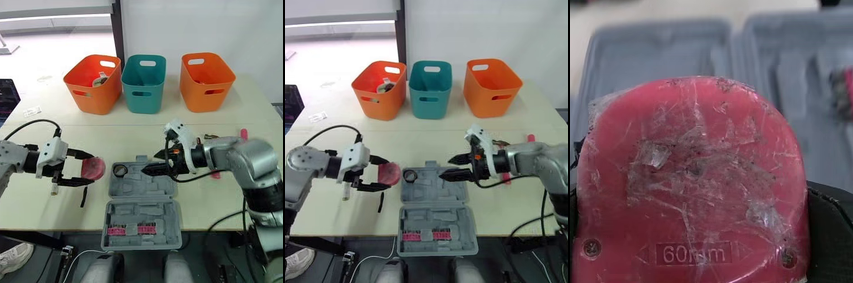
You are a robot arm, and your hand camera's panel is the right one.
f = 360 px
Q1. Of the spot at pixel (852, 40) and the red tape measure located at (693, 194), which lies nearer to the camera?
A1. red tape measure located at (693, 194)

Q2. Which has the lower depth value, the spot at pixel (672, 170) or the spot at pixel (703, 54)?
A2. spot at pixel (672, 170)

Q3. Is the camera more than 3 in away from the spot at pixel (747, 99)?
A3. Yes.

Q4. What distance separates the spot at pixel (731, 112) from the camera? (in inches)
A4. 3.7

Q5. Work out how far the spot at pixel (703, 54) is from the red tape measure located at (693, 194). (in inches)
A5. 9.1

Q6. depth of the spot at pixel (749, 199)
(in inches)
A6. 3.4

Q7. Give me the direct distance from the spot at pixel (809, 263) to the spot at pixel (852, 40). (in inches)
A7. 10.5

